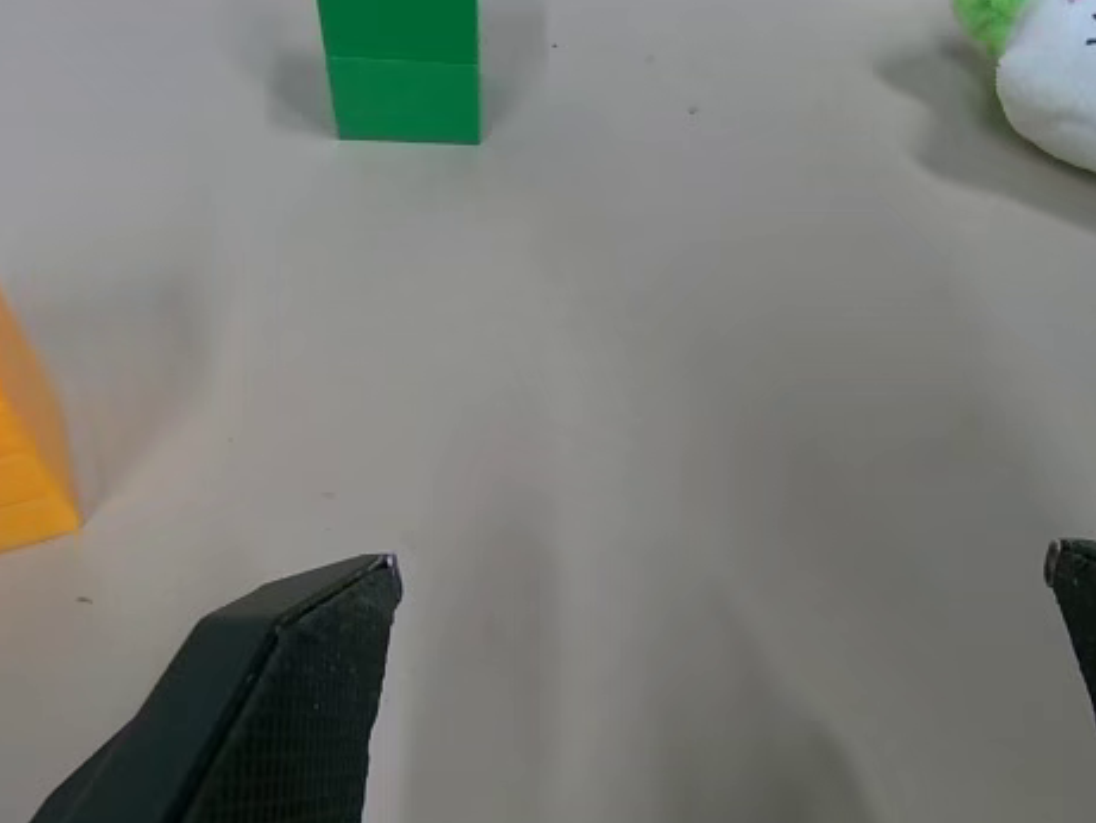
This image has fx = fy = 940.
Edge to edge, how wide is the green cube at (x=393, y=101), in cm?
1.7 centimeters
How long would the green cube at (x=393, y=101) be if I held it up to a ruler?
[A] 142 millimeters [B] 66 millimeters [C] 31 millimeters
C
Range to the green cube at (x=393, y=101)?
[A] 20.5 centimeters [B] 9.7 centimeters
A
